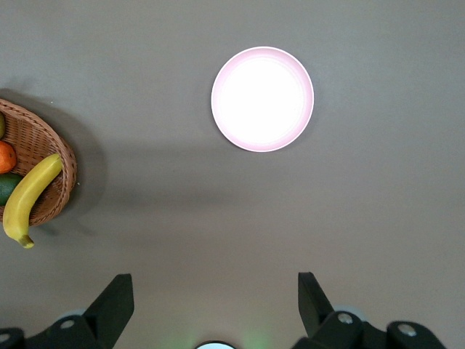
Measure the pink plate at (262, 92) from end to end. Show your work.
True span ≈ 19.5 cm
Opposite edges: (262, 46), (262, 151)
Span in the image = 151 − 46 = 105 px
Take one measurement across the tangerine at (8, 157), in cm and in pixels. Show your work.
True span ≈ 5.7 cm
Opposite edges: (8, 144), (8, 171)
Span in the image = 171 − 144 = 27 px
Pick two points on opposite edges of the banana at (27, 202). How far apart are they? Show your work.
True span ≈ 16.5 cm
Opposite edges: (14, 239), (44, 158)
Span in the image = √((44 − 14)² + (239 − 158)²) = 86 px
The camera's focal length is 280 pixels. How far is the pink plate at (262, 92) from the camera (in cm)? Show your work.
Depth = focal length × true span ÷ span in the image = 280 × 19.5 ÷ 105 = 52.0 cm
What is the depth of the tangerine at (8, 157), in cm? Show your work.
Depth = focal length × true span ÷ span in the image = 280 × 5.7 ÷ 27 = 59.1 cm
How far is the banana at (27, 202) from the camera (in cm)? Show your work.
Depth = focal length × true span ÷ span in the image = 280 × 16.5 ÷ 86 = 53.7 cm
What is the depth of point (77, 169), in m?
0.614
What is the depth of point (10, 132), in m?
0.588
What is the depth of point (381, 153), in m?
0.572
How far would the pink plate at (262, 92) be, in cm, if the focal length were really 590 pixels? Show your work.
Depth = focal length × true span ÷ span in the image = 590 × 19.5 ÷ 105 = 109.6 cm
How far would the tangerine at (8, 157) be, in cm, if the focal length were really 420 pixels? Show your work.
Depth = focal length × true span ÷ span in the image = 420 × 5.7 ÷ 27 = 88.7 cm
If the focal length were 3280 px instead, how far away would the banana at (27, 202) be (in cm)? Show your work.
Depth = focal length × true span ÷ span in the image = 3280 × 16.5 ÷ 86 = 629.3 cm
